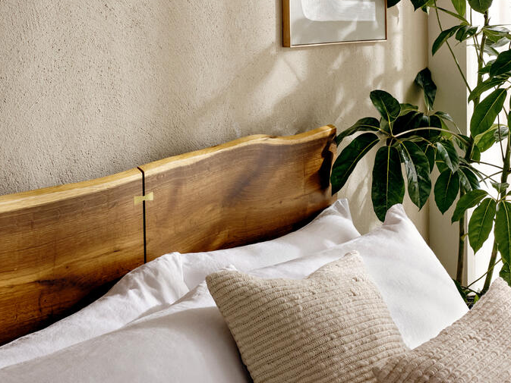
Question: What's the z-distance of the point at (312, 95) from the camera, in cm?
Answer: The depth is 312.2cm.

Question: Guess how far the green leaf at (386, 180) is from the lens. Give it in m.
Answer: Close to 3.061m.

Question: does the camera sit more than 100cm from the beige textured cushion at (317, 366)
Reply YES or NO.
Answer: YES

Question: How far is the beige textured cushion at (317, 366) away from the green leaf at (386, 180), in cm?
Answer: About 104.6cm.

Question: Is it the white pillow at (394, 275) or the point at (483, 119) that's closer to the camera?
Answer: The nearer one is the white pillow at (394, 275).

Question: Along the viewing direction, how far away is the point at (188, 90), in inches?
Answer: Around 104.9in.

